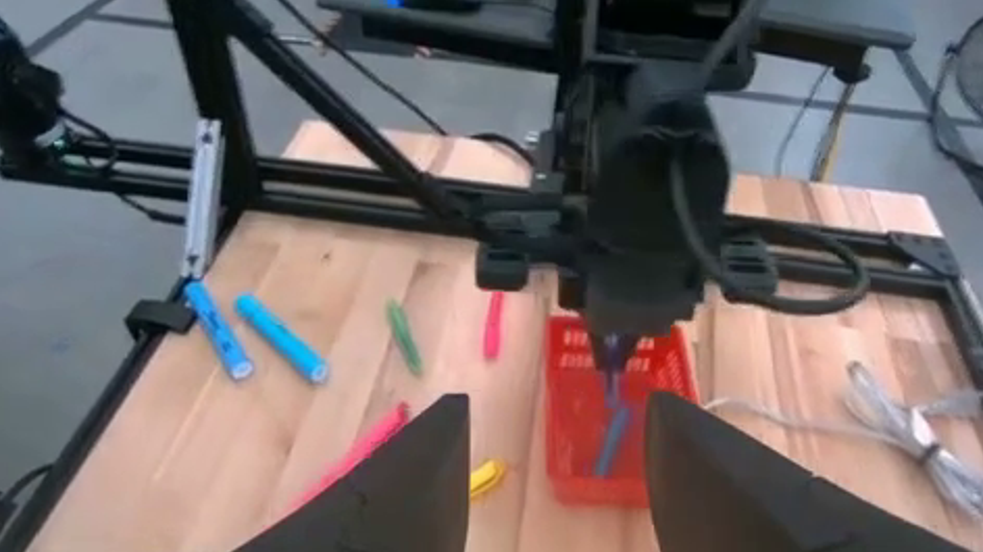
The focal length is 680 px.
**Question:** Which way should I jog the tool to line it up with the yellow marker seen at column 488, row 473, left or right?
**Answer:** Pretty sure it's left.

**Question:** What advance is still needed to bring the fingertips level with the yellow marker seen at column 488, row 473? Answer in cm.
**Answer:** Roughly 34 centimeters ahead of the tips.

